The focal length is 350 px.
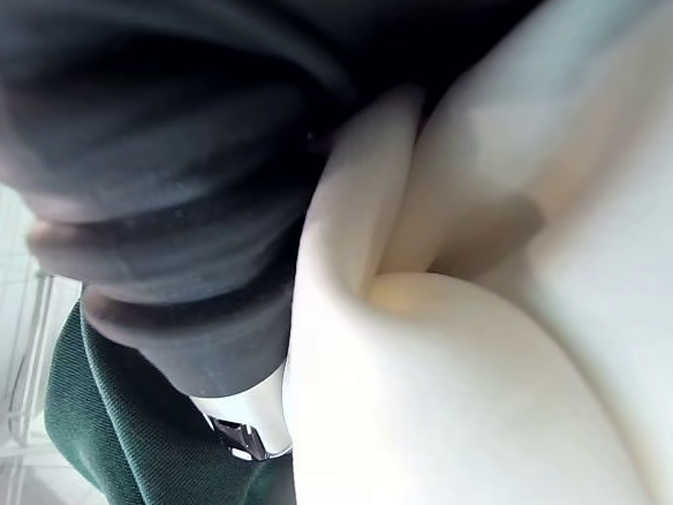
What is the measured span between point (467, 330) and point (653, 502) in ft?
0.130

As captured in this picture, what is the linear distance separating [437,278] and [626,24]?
5.2cm

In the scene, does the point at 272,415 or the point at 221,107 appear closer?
the point at 221,107

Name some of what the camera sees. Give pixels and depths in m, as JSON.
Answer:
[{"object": "green cloth", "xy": [142, 465], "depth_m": 0.082}, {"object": "white cloth", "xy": [486, 326], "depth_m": 0.061}]

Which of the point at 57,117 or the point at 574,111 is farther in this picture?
the point at 574,111

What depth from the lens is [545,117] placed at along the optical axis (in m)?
0.064

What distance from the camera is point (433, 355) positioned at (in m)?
0.057

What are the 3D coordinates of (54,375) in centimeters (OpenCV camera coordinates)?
(-8.5, 3.7, 10.0)

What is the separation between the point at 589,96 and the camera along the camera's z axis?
0.063 metres

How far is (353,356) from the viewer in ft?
0.194

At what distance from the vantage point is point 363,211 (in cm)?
6.2

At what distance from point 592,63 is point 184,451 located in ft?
0.395

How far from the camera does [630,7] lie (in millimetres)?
59

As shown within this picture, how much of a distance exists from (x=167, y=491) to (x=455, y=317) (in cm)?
8.2

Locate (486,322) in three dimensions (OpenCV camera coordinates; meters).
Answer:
(0.027, 0.013, 0.062)

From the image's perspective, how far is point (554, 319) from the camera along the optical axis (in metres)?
0.063

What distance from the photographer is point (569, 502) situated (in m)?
0.052

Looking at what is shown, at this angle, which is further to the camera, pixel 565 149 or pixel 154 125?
pixel 565 149
